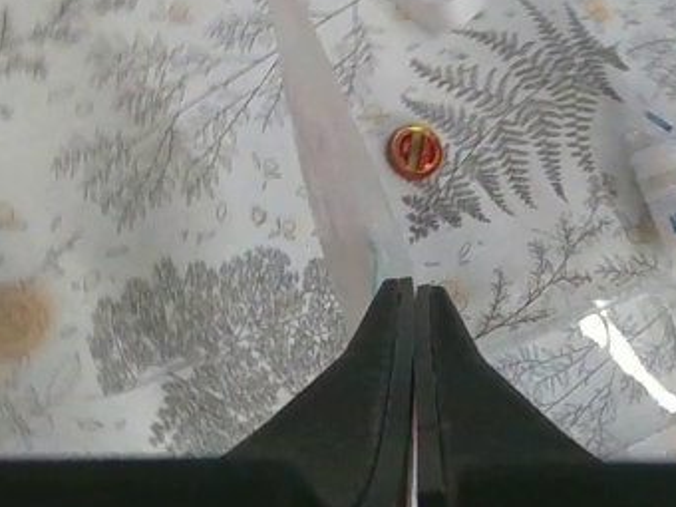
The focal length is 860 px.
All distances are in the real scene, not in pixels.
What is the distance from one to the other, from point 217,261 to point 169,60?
93mm

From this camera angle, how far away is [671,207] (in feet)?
1.301

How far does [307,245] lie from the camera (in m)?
0.383

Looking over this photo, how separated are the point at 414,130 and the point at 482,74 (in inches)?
2.05

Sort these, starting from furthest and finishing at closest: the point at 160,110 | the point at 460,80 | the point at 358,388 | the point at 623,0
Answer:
the point at 623,0 > the point at 460,80 > the point at 160,110 > the point at 358,388

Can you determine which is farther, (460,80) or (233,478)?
(460,80)

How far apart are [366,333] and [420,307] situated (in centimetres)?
1.4

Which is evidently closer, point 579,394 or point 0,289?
point 0,289

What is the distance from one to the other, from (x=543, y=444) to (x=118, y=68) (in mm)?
338

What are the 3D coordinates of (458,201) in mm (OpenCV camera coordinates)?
(58, -25, 401)

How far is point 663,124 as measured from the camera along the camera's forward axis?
41.0cm

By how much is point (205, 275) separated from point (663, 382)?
221 mm

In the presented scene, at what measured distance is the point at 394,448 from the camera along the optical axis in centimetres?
8.1

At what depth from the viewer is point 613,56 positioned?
1.428ft

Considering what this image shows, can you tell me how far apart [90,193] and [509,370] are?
0.652 feet

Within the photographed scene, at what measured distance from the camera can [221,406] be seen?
362 millimetres

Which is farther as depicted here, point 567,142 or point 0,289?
point 567,142

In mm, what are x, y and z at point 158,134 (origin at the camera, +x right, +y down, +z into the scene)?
(-77, -52, 379)

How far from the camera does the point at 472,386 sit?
0.314 feet

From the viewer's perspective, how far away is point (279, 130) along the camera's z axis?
0.389 metres

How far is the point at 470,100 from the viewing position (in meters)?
0.413

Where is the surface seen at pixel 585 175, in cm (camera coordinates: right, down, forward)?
(12.5, -3.9, 41.8)

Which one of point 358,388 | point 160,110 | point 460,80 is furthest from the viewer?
point 460,80
